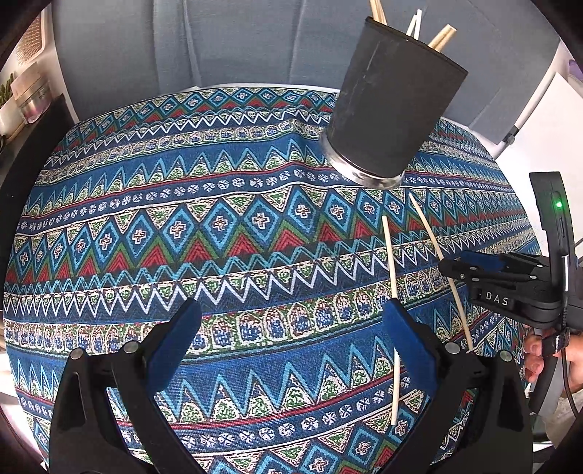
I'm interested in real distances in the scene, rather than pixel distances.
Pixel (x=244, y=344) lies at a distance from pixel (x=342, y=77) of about 0.39 m.
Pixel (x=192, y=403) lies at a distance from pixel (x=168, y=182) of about 0.19 m.
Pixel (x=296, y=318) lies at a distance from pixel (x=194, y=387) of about 0.09 m.
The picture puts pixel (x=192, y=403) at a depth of 0.12 m.
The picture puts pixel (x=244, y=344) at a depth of 0.14 m.
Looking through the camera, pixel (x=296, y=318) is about 0.16 m away.
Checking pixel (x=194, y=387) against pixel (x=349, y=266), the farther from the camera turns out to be pixel (x=349, y=266).
